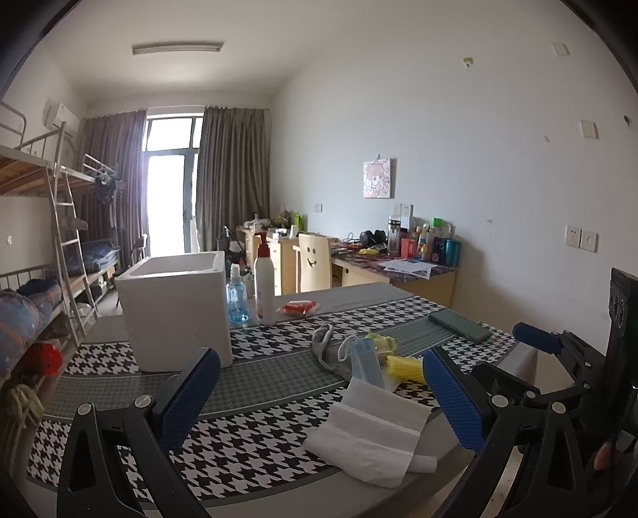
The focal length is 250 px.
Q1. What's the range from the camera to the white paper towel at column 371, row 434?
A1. In this image, the depth of the white paper towel at column 371, row 434 is roughly 0.2 metres.

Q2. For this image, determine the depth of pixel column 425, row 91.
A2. From the lens, pixel column 425, row 91 is about 1.2 metres away.

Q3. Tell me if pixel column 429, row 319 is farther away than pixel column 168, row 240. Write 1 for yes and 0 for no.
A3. 0

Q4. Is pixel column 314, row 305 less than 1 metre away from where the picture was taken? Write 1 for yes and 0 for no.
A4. 1

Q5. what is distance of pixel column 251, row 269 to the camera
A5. Pixel column 251, row 269 appears at a camera distance of 2.8 metres.

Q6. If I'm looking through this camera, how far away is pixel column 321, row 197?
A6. The camera is separated from pixel column 321, row 197 by 2.4 metres.

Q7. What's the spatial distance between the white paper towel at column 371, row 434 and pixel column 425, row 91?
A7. The estimated distance from pixel column 425, row 91 to the white paper towel at column 371, row 434 is 1.8 metres.

